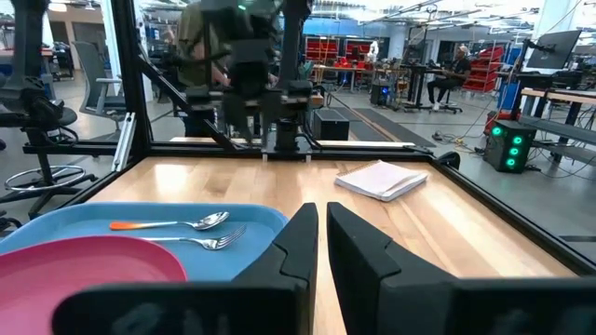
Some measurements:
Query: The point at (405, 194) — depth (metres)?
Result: Its depth is about 0.586 metres.
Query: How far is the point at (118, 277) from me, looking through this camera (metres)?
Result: Roughly 0.332 metres.
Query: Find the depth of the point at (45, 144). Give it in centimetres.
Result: 76.0 centimetres or so.
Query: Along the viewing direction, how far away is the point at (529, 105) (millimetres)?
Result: The point at (529, 105) sits about 3512 millimetres away.
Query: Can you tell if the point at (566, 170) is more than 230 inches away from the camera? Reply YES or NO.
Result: NO
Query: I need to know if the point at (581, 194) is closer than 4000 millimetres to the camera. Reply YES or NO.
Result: YES
